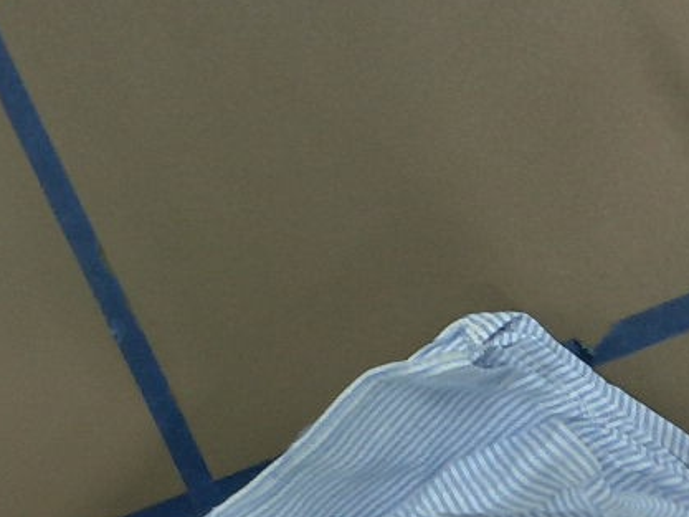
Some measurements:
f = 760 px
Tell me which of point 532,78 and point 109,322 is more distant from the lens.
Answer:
point 109,322
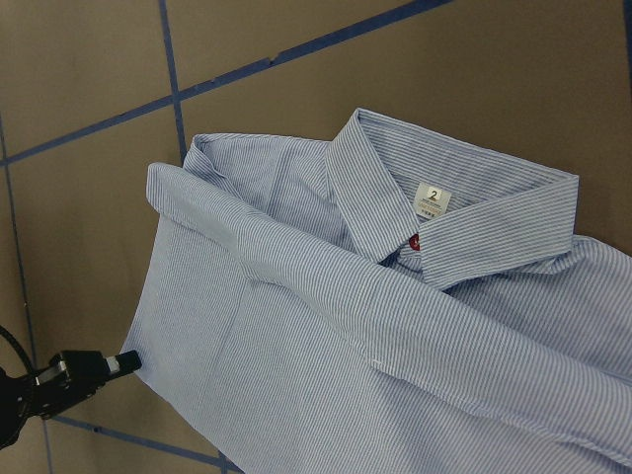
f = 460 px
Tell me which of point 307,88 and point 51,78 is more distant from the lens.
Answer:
point 51,78
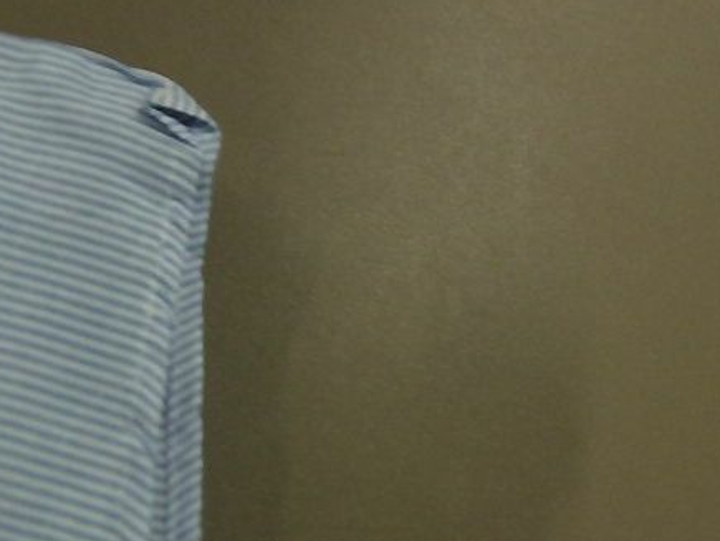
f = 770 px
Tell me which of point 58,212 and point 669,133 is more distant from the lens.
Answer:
point 669,133
